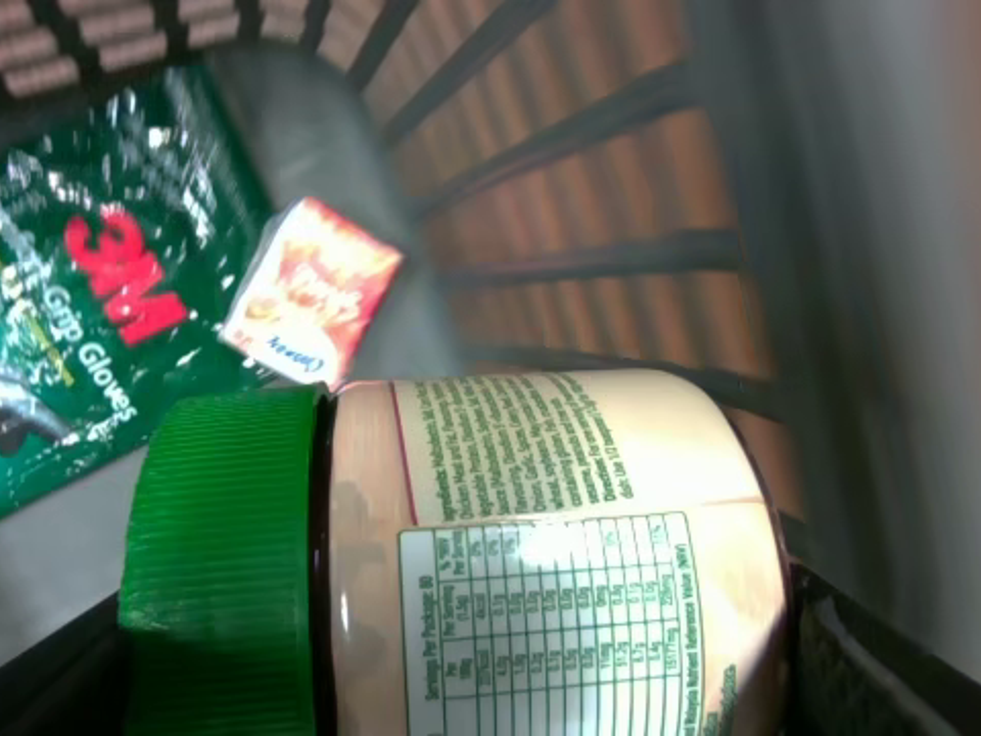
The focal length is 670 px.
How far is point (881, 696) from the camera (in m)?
0.06
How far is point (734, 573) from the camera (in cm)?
7.4
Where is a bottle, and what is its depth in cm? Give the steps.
Position in the image: (456, 555)
Edge pixels: (127, 552), (779, 552)
Size in pixels = 779 - 127 = 652 px
Physical size: about 7.4 cm
Distance = focal length * physical size / size in pixels = 670 * 7.4 / 652 = 7.6 cm
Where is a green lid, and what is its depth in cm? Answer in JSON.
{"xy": [215, 579], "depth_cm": 7.1}
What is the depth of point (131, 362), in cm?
29.1
